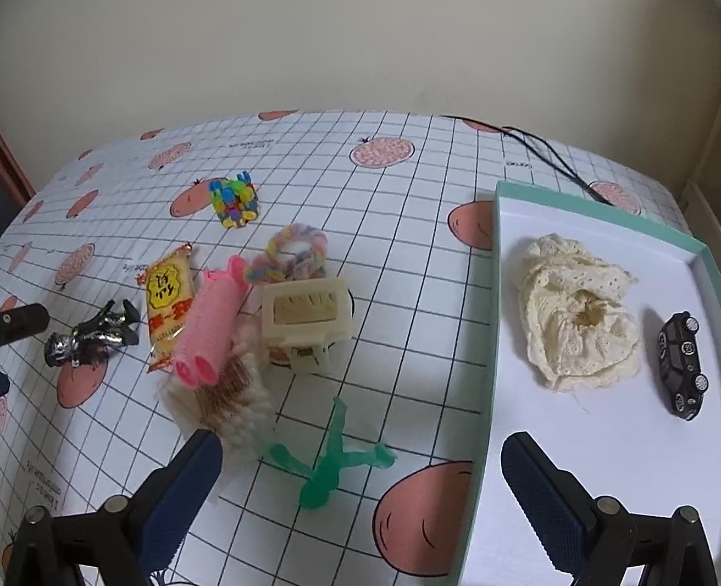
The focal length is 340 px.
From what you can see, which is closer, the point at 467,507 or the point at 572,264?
the point at 467,507

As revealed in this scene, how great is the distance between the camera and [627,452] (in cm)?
13.7

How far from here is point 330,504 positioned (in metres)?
0.146

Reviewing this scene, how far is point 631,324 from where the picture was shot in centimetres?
15.2

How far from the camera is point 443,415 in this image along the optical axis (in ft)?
0.560

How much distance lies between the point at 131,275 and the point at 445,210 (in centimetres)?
28.9

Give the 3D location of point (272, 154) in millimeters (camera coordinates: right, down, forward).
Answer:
(-100, -162, 359)

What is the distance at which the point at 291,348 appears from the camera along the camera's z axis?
180 mm

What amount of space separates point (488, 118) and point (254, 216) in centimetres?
36.7

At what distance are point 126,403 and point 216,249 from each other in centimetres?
14.6

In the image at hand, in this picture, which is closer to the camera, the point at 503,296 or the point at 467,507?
the point at 467,507

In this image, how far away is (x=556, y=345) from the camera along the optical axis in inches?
6.48

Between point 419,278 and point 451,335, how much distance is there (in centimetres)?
4.8

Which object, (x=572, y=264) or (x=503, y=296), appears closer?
(x=572, y=264)

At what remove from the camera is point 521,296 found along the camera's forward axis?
181 millimetres

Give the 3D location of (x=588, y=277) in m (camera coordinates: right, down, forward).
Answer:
(0.122, -0.012, 0.153)

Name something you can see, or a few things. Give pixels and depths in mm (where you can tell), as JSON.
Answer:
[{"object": "cream lace cloth", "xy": [578, 313]}, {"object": "black cable", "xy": [592, 191]}, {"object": "teal tray", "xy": [458, 577], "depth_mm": 96}, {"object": "colourful block toy", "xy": [233, 202], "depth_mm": 255}, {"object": "black toy car", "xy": [682, 366]}]

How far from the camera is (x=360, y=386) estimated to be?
0.185 metres
